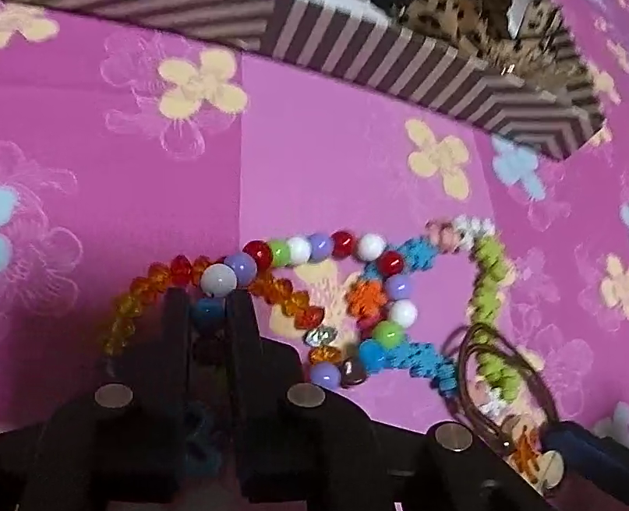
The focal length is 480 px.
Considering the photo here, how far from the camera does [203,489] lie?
12.4cm

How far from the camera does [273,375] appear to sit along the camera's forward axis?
92 mm

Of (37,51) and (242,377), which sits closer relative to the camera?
(242,377)

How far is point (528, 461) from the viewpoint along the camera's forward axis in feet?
0.522

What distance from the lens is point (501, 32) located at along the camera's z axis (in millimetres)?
236

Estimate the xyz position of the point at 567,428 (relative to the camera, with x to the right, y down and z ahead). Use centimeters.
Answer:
(10.4, 7.0, 16.5)

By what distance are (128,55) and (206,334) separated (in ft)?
0.382

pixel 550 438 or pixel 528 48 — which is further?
pixel 528 48

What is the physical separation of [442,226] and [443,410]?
0.069 metres

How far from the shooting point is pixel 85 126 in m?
0.150

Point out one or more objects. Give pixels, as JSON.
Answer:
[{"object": "orange bead bracelet", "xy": [148, 297]}, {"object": "multicoloured round-bead bracelet", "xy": [312, 255]}]

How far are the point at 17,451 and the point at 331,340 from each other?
10.2 cm

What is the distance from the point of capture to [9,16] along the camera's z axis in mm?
154

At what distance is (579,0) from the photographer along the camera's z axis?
393 millimetres

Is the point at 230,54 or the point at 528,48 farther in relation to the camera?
the point at 528,48

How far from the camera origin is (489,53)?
22.3cm

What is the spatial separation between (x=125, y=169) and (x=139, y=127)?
19 mm

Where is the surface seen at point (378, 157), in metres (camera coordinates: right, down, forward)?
(0.027, -0.039, 0.193)
